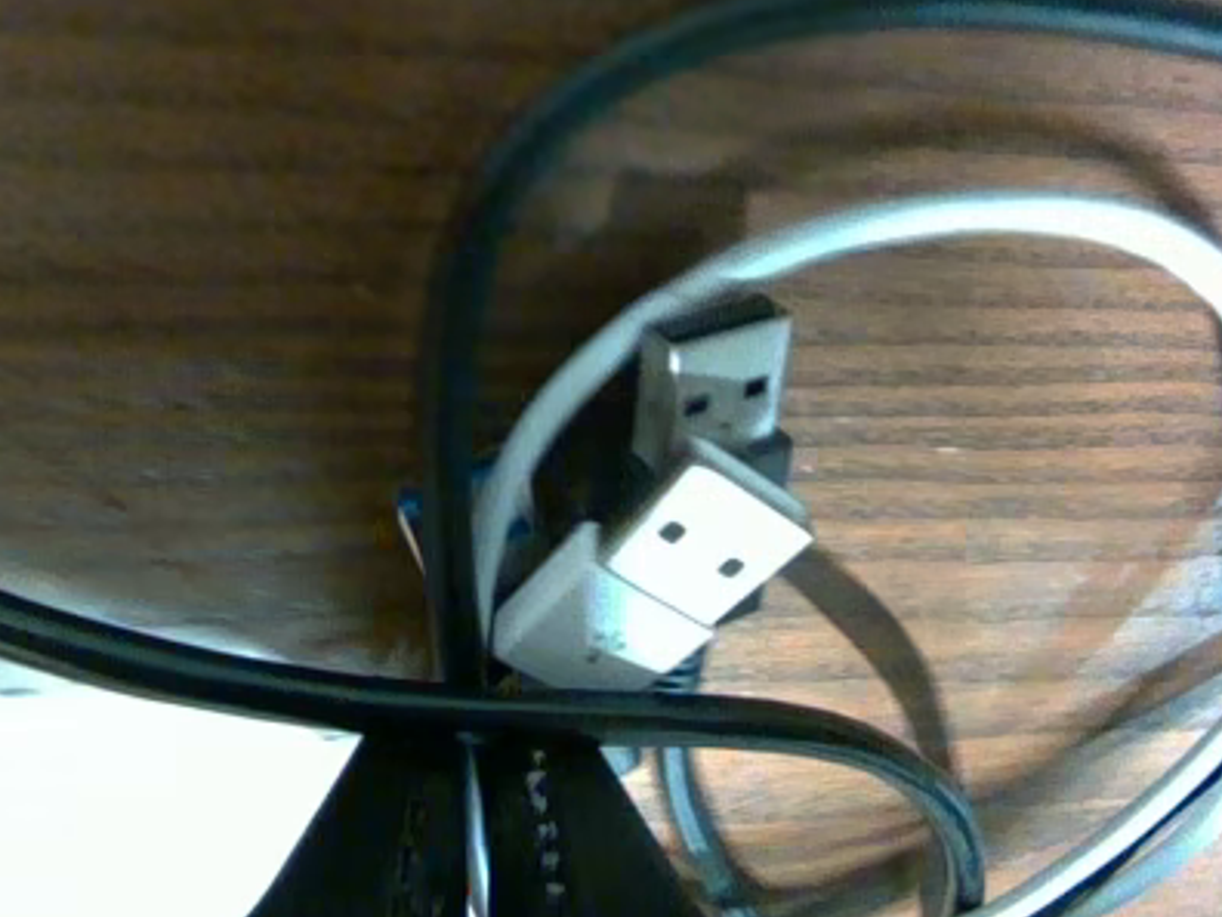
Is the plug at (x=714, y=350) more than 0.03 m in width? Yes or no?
No
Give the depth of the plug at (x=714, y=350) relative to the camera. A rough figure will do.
~0.08 m
